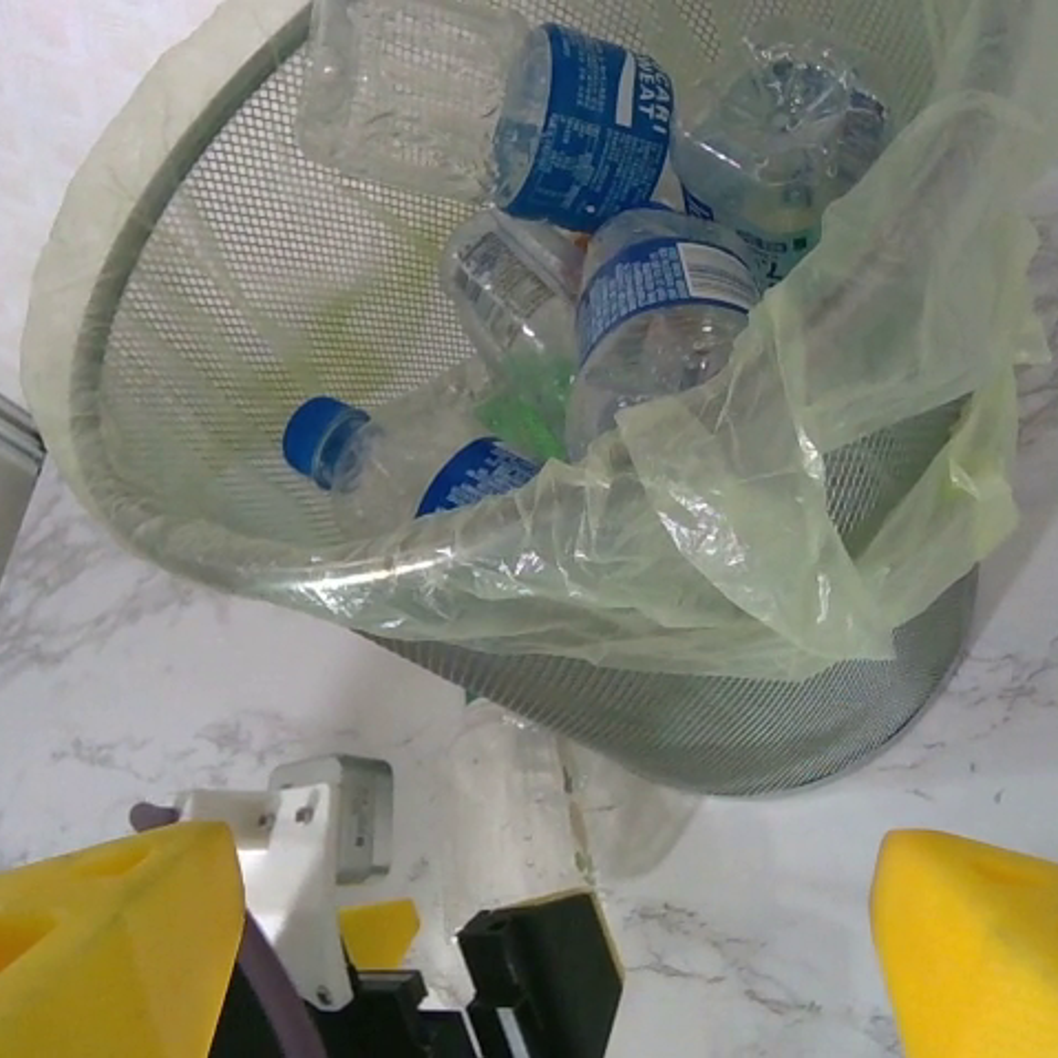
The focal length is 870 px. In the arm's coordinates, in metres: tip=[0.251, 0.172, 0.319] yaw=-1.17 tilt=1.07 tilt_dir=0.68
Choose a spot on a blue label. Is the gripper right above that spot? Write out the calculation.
Blue label: at (604, 144)
Going straight down, the gripper lands at: (926, 1034)
Error right in the image ~ -0.020 m
Error up in the image ~ 0.246 m
Image right, in the arm's axes = (cos(yaw), sin(yaw)) = (cos(-1.17), sin(-1.17)) = (0.390, -0.921)
Image up, in the arm's axes = (-sin(yaw), cos(yaw)) = (0.921, 0.390)
Move = error right * image right + error up * image up = -0.020 * (0.390, -0.921) + 0.246 * (0.921, 0.390) = (0.219, 0.114) m
New position = tip + move = (0.251, 0.172) + (0.219, 0.114) = (0.470, 0.286) m
Length of the move = sqrt(0.219**2 + 0.114**2) = 0.247 m
Lined up (within 0.02 m)? 0.247 >= 0.02, so no
